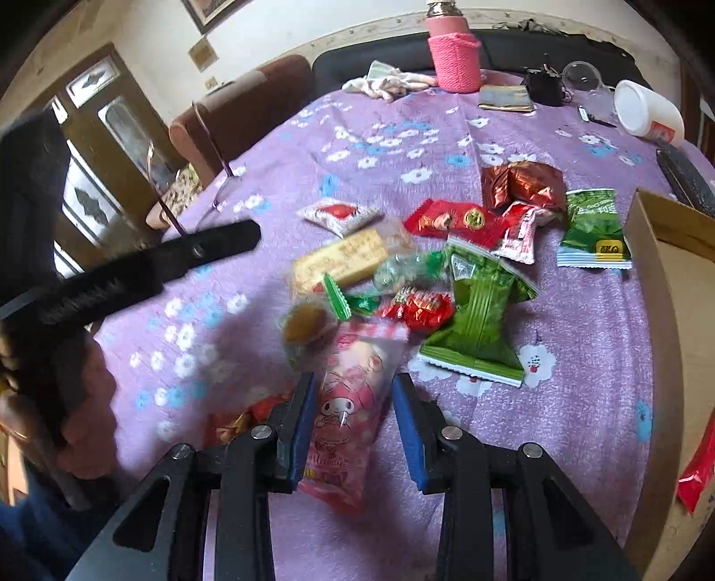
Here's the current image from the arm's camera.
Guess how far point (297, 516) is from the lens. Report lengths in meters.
0.108 m
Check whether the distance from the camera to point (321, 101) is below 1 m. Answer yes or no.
yes
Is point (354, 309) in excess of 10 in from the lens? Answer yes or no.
no
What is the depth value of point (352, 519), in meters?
0.101 m
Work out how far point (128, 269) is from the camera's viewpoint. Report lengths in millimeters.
67 mm
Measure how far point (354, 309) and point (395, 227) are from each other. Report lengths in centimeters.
6.6 cm
